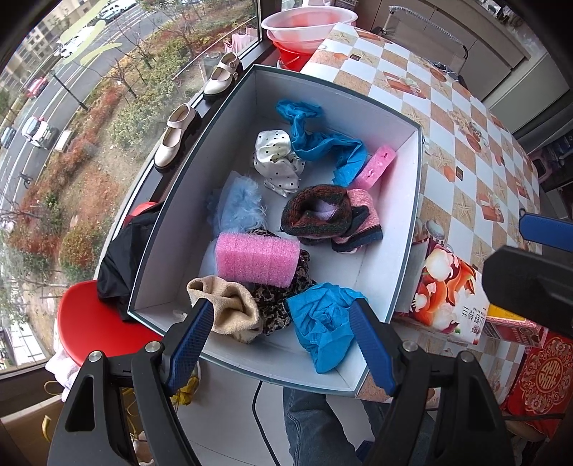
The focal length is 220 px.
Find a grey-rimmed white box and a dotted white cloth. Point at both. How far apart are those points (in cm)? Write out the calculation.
Grey-rimmed white box: pixel (400, 200), depth ≈ 20.1 cm
Dotted white cloth: pixel (277, 159), depth ≈ 21.3 cm
Difference in the image plane ≈ 13.4 cm
Depth difference = 21.3 - 20.1 = 1.2 cm
Straight-line distance = √(difference in the image plane² + depth difference²) = √(13.4² + 1.2²) = 13.5 cm
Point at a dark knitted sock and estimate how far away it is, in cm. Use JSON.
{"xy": [315, 212], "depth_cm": 20.3}
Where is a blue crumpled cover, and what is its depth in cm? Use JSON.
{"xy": [322, 318], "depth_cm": 18.9}
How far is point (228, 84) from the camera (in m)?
0.67
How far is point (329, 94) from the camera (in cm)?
20.2
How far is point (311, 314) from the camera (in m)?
0.20
